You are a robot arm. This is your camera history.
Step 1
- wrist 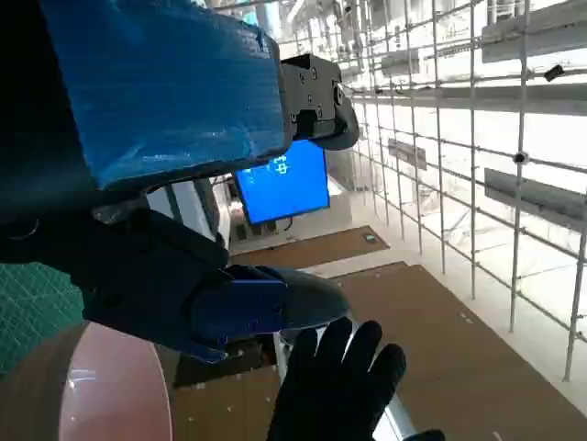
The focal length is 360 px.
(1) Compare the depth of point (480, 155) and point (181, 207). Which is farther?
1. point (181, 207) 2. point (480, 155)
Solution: 2. point (480, 155)
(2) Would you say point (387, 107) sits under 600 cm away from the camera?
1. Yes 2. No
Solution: 1. Yes
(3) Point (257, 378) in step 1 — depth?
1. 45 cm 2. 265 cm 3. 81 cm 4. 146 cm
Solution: 2. 265 cm
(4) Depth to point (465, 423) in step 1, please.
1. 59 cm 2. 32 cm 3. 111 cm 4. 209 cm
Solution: 4. 209 cm
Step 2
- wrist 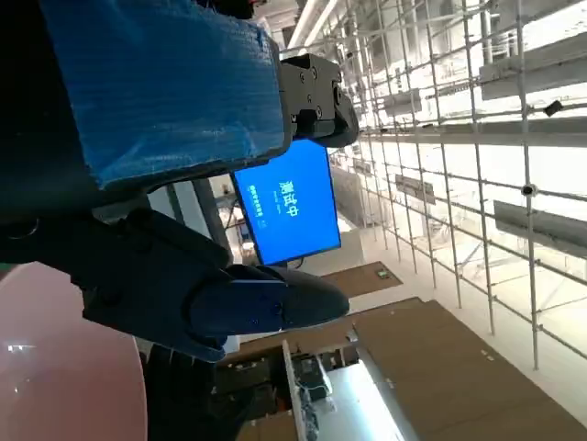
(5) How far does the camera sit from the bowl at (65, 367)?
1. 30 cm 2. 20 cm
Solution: 1. 30 cm
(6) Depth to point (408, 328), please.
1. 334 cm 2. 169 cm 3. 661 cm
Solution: 1. 334 cm
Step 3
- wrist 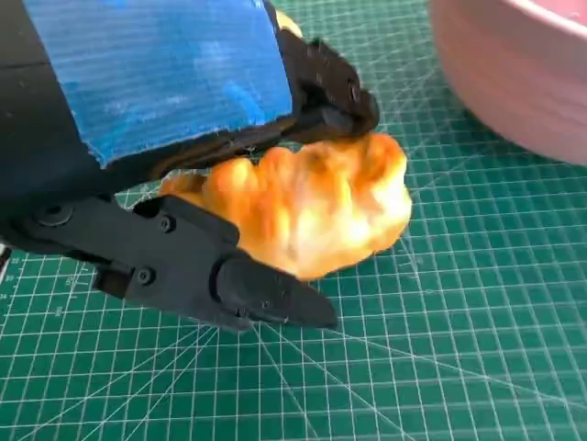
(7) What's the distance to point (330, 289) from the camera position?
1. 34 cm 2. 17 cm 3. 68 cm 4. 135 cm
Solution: 2. 17 cm
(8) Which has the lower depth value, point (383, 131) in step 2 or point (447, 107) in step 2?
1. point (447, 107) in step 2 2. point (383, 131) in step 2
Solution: 1. point (447, 107) in step 2
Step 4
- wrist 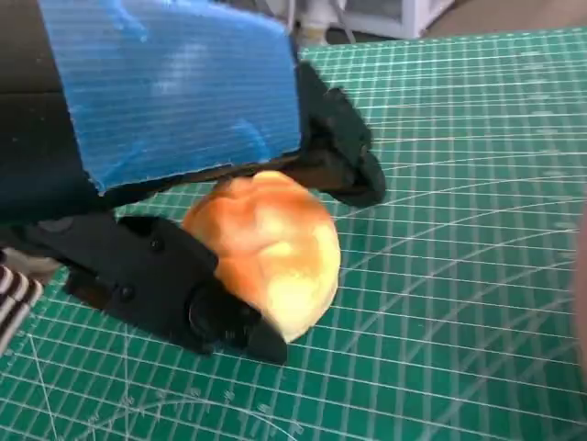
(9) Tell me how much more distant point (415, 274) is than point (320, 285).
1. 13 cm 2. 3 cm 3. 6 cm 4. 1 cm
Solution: 2. 3 cm
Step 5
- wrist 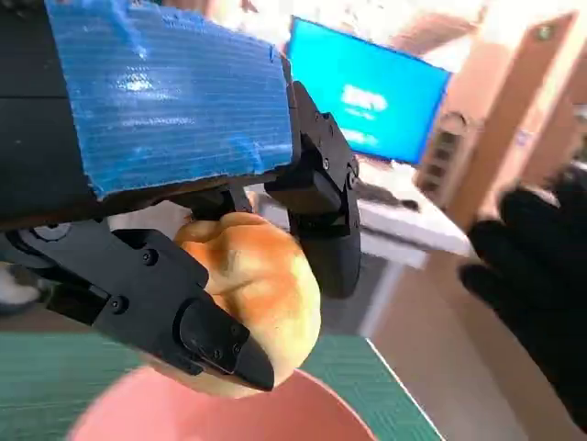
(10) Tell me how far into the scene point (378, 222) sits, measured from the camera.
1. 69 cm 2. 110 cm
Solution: 2. 110 cm
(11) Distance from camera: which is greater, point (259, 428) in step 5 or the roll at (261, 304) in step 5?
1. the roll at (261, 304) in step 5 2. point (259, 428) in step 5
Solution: 2. point (259, 428) in step 5
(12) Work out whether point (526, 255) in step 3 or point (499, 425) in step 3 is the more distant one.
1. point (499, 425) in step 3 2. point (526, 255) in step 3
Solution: 2. point (526, 255) in step 3
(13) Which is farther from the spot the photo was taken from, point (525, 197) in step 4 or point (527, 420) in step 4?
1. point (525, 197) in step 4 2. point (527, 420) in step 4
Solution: 1. point (525, 197) in step 4
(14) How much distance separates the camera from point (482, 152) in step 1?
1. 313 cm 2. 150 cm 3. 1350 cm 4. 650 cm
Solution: 1. 313 cm
